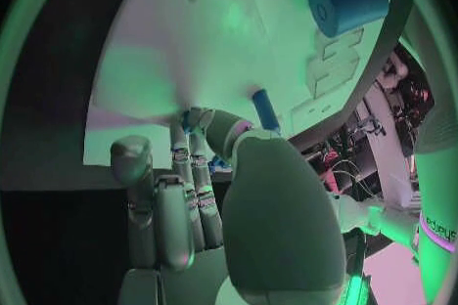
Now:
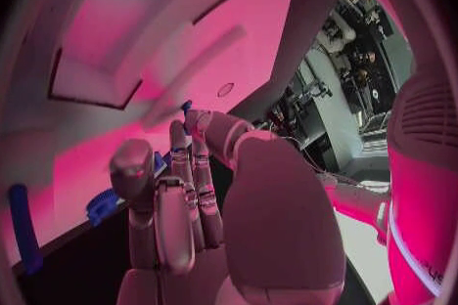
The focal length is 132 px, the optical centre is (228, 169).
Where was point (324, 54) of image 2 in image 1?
[379, 89]
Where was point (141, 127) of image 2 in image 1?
[291, 112]
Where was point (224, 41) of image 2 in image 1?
[337, 85]
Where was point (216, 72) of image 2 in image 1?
[328, 98]
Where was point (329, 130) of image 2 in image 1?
[380, 171]
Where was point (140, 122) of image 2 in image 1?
[293, 109]
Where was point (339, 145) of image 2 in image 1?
[388, 190]
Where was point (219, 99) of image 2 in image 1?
[319, 113]
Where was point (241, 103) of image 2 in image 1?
[322, 121]
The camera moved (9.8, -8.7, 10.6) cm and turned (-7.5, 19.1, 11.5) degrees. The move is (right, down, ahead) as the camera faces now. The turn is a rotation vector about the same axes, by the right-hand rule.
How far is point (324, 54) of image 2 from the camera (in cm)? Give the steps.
Same point in image 1: (379, 89)
Lens distortion: too large to triangulate
Depth by eye: about 177.6 cm
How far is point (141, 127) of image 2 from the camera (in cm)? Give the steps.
Same point in image 1: (291, 112)
Lens distortion: too large to triangulate
Depth by eye: about 10.4 cm
